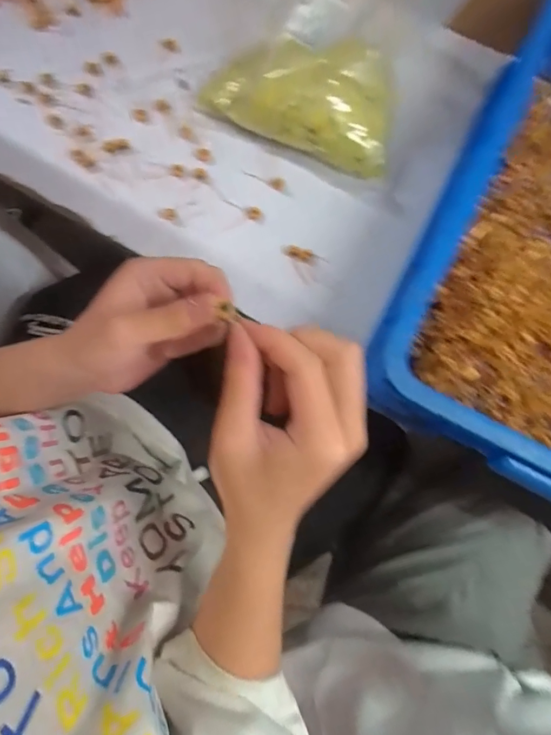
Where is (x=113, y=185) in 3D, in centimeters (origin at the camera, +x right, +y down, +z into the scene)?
(-16.0, -17.9, 40.0)

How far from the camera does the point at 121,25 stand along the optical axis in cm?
42.7

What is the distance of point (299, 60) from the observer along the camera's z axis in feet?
1.18

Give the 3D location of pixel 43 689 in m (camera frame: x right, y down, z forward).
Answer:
(-0.104, 0.142, 0.191)

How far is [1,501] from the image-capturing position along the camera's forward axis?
253 millimetres

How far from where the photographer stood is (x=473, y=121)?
44.5 cm

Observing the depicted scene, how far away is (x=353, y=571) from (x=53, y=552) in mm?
404

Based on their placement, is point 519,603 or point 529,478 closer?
point 529,478

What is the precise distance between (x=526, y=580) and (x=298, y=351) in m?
0.44

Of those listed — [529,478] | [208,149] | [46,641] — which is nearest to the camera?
[46,641]

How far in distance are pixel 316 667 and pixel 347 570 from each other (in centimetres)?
12.8

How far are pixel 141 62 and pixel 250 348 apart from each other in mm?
396

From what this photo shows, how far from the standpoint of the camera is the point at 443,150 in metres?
0.44

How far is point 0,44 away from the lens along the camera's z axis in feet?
1.34

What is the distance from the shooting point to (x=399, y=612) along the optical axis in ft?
1.55

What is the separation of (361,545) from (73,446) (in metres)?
0.40

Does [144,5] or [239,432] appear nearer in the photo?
[239,432]

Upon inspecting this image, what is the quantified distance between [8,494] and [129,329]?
0.13 m

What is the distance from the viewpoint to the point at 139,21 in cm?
43.4

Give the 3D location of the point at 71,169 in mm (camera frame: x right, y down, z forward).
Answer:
(-198, -192, 393)

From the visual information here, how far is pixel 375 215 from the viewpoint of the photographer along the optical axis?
0.43 metres

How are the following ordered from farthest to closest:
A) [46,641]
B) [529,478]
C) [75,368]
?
[529,478]
[75,368]
[46,641]

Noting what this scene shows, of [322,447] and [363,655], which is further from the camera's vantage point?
[363,655]
